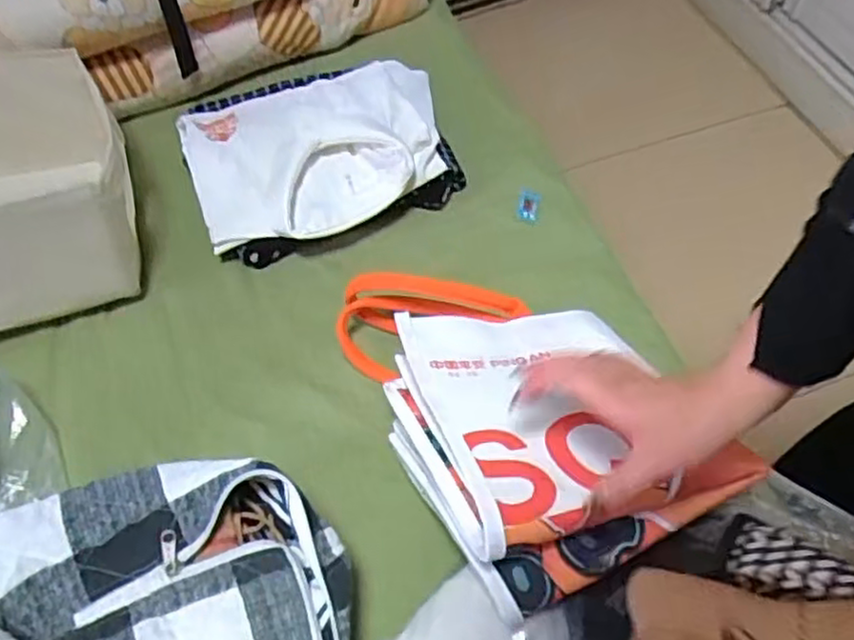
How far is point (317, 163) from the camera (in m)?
0.822
